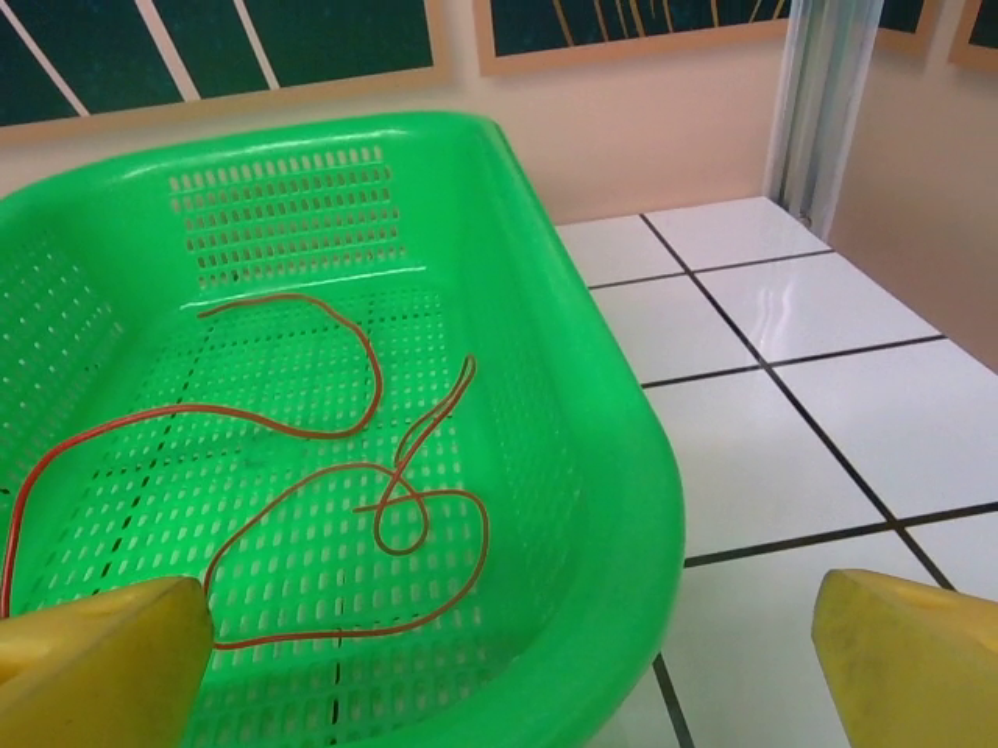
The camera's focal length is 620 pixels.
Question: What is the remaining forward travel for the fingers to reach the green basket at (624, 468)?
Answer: 1.4 in.

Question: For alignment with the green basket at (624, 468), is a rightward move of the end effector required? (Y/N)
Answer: Y.

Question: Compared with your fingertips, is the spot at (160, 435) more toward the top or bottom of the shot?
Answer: Top.

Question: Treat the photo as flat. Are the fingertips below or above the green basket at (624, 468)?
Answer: Below.

